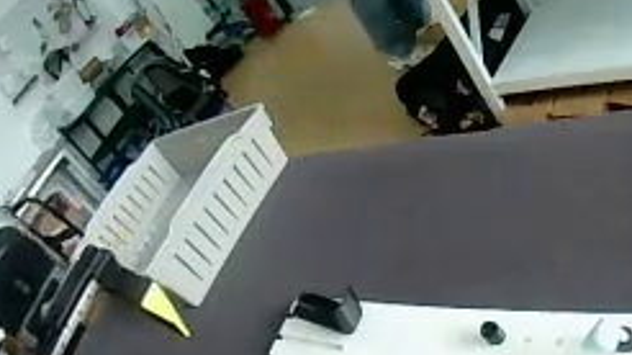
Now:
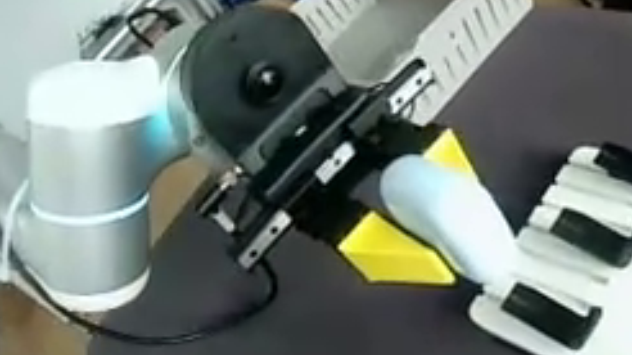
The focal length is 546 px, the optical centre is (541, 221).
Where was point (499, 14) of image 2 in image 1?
[251, 178]
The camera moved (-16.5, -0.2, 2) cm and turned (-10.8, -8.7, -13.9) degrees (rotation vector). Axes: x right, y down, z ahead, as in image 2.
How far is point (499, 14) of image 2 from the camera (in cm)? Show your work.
Same point in image 1: (251, 178)
Lens distortion: too large to triangulate
Depth by eye ≈ 54.8 cm
